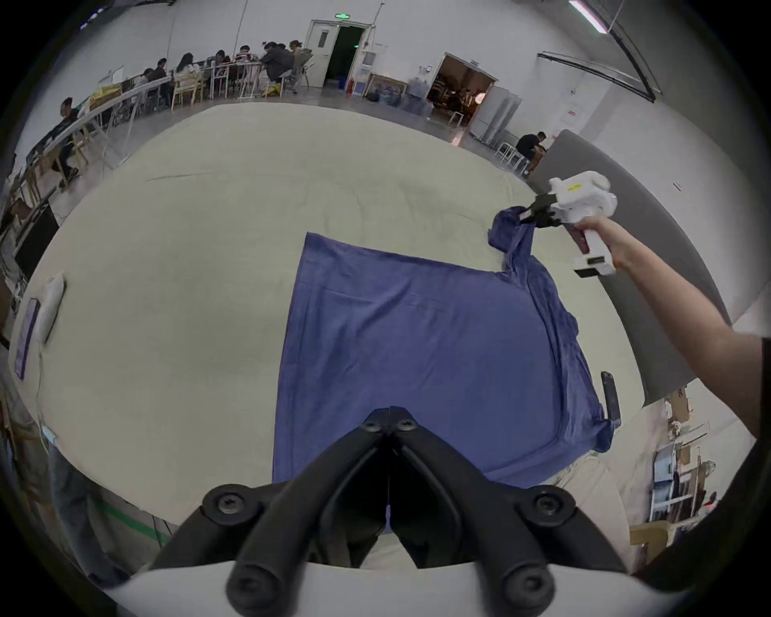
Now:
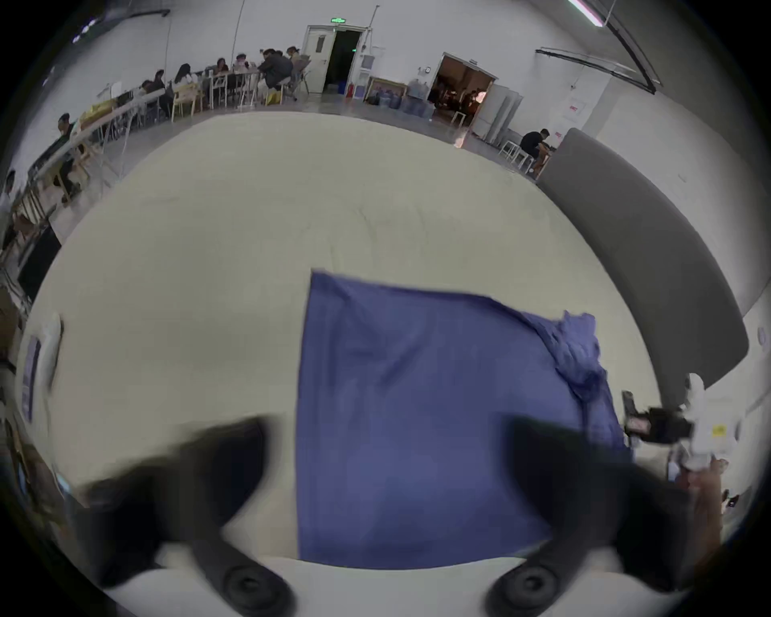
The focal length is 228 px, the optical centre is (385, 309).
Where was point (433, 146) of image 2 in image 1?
[426, 141]
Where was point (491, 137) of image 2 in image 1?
[488, 138]
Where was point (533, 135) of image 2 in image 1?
[529, 138]
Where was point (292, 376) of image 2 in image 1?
[283, 320]
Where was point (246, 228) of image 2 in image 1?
[249, 200]
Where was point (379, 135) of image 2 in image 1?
[375, 129]
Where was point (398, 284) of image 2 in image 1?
[384, 252]
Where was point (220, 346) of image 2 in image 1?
[220, 294]
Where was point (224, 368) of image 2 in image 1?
[222, 312]
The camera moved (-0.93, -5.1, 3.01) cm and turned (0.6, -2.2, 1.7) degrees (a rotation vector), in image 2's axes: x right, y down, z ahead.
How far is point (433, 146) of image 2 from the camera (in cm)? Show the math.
Match in image 1: (426, 141)
Lens distortion: too large to triangulate
Depth ≈ 83.4 cm
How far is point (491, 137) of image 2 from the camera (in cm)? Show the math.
Match in image 1: (488, 138)
Lens distortion: too large to triangulate
Depth ≈ 450.7 cm
